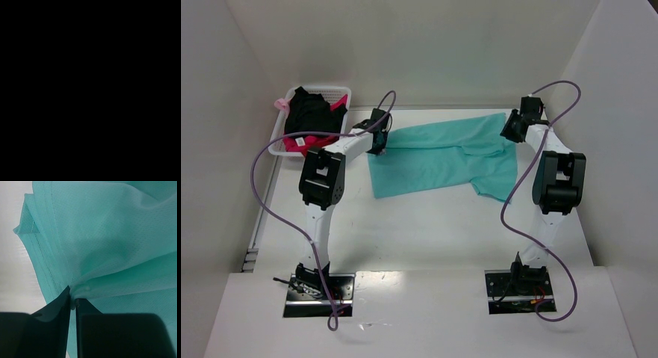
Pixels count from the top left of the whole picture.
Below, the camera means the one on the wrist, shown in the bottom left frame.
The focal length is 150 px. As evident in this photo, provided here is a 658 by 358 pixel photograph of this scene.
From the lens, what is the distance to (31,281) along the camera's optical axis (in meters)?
0.156

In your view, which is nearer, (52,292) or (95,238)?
(95,238)

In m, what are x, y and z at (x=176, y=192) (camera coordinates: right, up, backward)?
(0.068, 0.060, -0.116)

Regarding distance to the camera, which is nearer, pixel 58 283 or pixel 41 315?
pixel 41 315

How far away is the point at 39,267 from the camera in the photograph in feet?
0.492

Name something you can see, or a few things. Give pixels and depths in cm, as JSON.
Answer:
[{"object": "teal t-shirt", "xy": [127, 236], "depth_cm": 12.0}]

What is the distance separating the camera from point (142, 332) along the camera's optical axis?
32 mm

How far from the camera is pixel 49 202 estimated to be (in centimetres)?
12.2

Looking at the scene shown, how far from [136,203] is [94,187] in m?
0.035

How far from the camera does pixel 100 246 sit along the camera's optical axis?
0.409ft

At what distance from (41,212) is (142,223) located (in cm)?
8.6

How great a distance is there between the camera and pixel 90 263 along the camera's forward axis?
13.1 centimetres

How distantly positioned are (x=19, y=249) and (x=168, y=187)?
145 millimetres

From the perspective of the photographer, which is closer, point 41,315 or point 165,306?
point 41,315

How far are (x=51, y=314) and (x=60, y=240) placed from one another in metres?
0.076

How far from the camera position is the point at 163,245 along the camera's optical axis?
12.6 centimetres

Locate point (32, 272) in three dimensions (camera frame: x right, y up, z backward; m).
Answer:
(-0.061, -0.003, -0.153)

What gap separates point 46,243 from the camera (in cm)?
14.2
